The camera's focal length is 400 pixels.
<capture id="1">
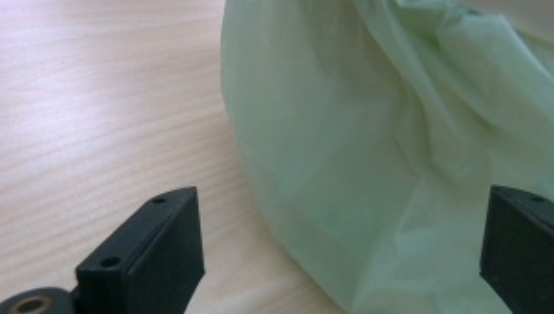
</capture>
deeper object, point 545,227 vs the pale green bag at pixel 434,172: The pale green bag at pixel 434,172.
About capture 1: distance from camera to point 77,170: 224 mm.
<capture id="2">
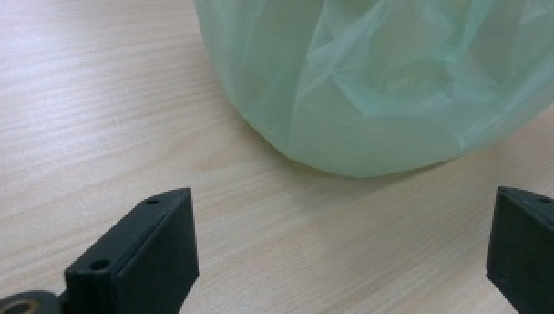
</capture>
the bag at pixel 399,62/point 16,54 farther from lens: Point 16,54.
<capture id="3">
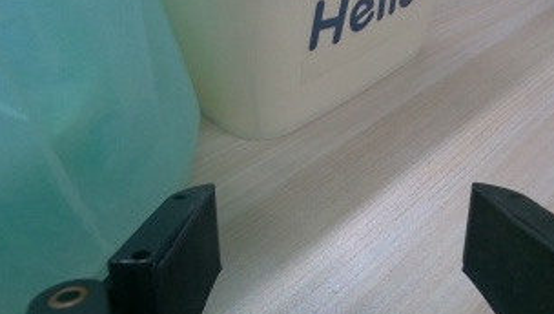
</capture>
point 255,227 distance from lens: 153 mm.
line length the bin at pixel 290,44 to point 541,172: 124 mm.
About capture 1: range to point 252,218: 214 mm.
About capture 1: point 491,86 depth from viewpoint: 91 mm.
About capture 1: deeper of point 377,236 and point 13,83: Point 13,83.
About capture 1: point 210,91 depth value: 287 mm.
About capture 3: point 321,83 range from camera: 181 mm.
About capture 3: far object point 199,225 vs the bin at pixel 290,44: The bin at pixel 290,44.
